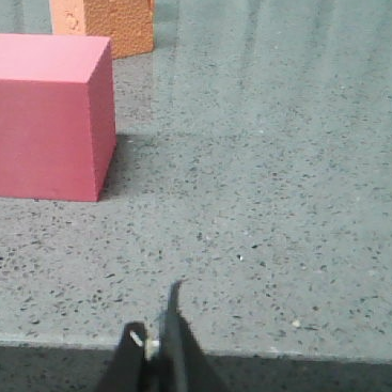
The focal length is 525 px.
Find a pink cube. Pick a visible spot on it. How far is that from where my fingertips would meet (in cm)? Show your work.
Where the fingertips would meet: pixel (160, 361), depth ~ 11.7 cm
Pink cube: pixel (35, 116), depth ~ 22.8 cm
Forward = object depth - fingertip depth = 22.8 - 11.7 = 11.1 cm
Right of the fingertips ~ -5.1 cm
Down from the fingertips ~ -7.6 cm
Straight-line distance = sqrt(forward**2 + right**2 + down**2) = sqrt(11.1**2 + (-5.1)**2 + (-7.6)**2) = 14.4 cm
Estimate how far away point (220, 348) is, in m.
0.178
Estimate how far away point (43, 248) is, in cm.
22.3
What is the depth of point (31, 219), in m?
0.240
